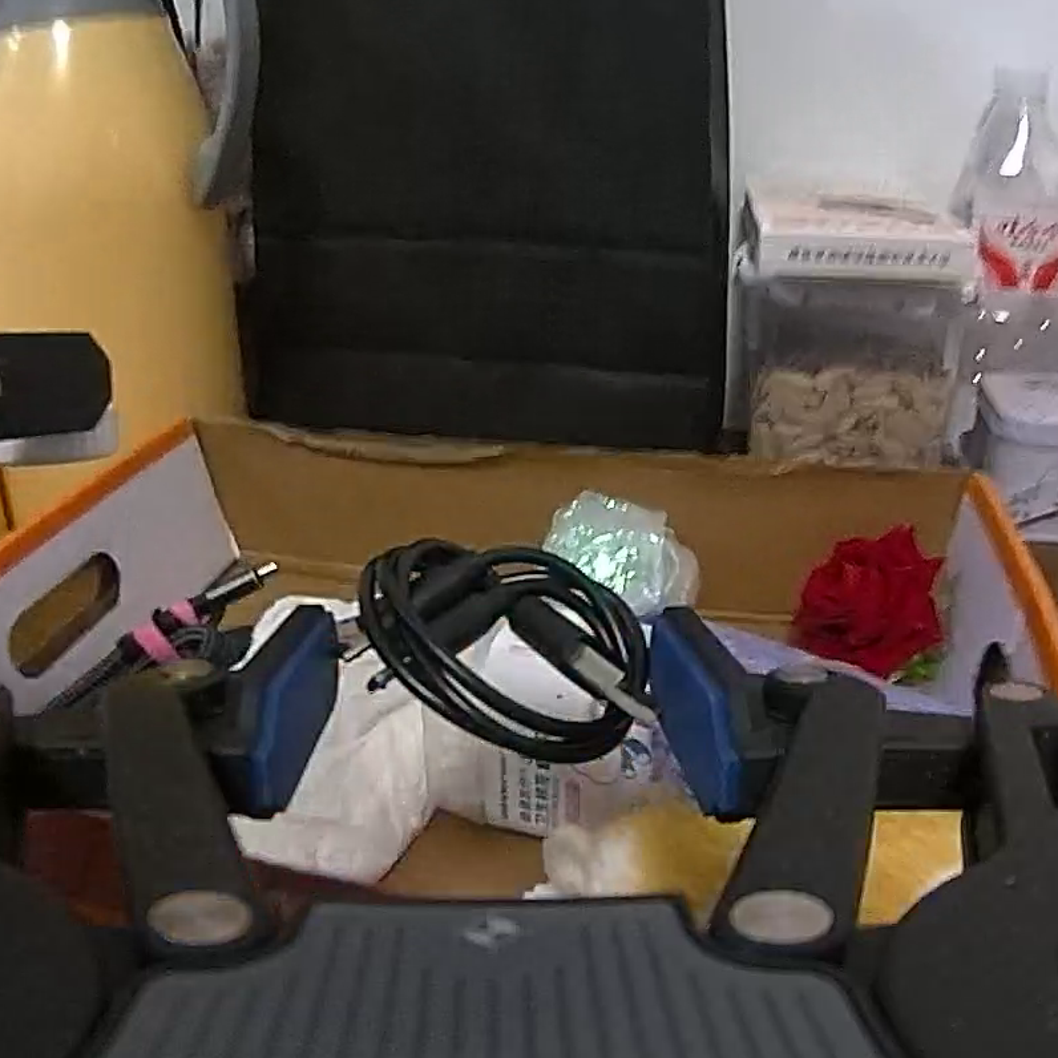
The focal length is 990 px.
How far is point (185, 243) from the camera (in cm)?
43.6
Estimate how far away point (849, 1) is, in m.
0.51
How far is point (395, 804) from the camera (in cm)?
26.4
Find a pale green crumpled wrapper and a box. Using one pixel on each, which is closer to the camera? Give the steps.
Pale green crumpled wrapper: at (606, 532), depth: about 33.6 cm
Box: at (1013, 564), depth: about 27.8 cm
Comparison: 27.8 < 33.6
Closer to the camera: box
